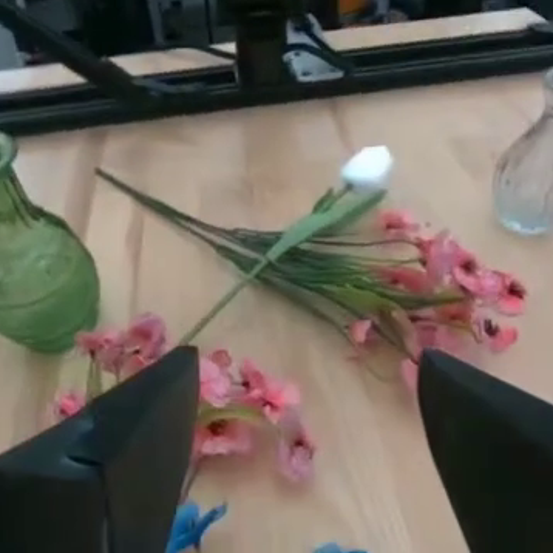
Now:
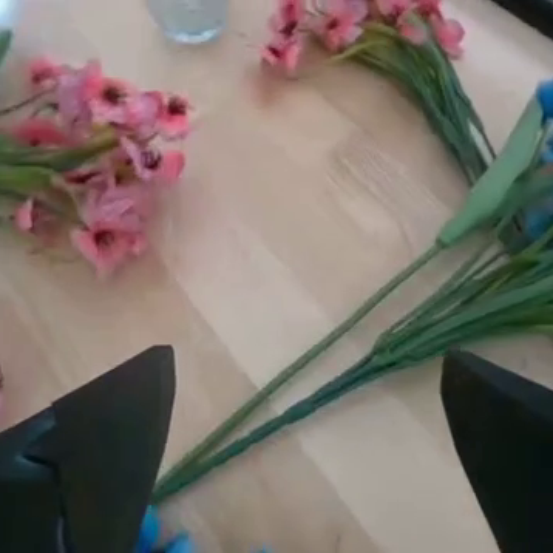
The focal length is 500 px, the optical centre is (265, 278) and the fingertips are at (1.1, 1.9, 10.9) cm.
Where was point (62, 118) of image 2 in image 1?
[427, 273]
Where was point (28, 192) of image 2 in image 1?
[365, 313]
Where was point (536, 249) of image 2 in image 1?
out of view
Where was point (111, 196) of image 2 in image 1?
[440, 343]
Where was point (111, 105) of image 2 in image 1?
[466, 274]
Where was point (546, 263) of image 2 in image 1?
out of view
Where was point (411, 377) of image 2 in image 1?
out of view
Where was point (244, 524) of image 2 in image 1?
out of view
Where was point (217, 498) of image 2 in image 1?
out of view
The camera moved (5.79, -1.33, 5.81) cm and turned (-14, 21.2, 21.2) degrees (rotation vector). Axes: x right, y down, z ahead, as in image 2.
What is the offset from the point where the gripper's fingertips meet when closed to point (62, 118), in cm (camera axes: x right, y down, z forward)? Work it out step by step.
Match in image 1: (427, 273)
Lens distortion: small
Corrected for the turn = (427, 273) rotated by (14, -21.2, -21.2) degrees = (207, 128)
Parallax in x = 207 − 62 = 145 px
Pixels from centre = 207 − 265 = -58 px
Depth = (focal length × move right − pixels from centre × move ahead) / parallax = (500 × 5.79 − (-58) × 5.81) / 145 = (2895 − (-336.98)) / 145 = 3231.98 / 145 = 22.3 cm
Right of the camera = (x − centre x) × depth / focal length = (62 − 265) × 22.3 / 500 = -9.1 cm
Down from the camera = (y − centre y) × depth / focal length = (118 − 278) × 22.3 / 500 = -7.1 cm
Offset = (right, down, depth) − fingertips = (-9.1, -7.1, 22.3) − (1.1, 1.9, 10.9) = (-10.2, -9.0, 11.4) cm
If I closed now, would that point be between the fingertips? no
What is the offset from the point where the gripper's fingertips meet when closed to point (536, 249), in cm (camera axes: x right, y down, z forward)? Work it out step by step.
Match in image 1: out of view, so can't triangulate
Depth by eye ≈ 21.7 cm
Right of the camera = (x − centre x) × depth / focal length = (536 − 265) × 21.7 / 500 = 11.8 cm
Down from the camera = (y − centre y) × depth / focal length = (249 − 278) × 21.7 / 500 = -1.3 cm
Offset = (right, down, depth) − fingertips = (11.8, -1.3, 21.7) − (1.1, 1.9, 10.9) = (10.7, -3.2, 10.8) cm
If I closed now, would that point be between the fingertips? no
